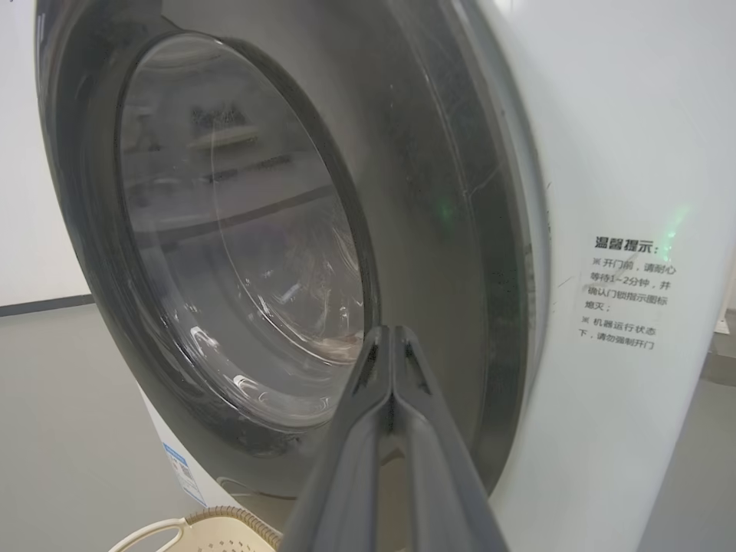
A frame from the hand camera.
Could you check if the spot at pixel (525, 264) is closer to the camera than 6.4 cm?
no
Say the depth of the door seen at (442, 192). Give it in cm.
12.7 cm
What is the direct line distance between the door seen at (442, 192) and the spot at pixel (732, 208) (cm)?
8.7 cm
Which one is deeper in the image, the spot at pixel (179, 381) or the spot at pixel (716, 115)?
the spot at pixel (179, 381)
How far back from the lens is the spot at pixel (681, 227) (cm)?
11.4 cm
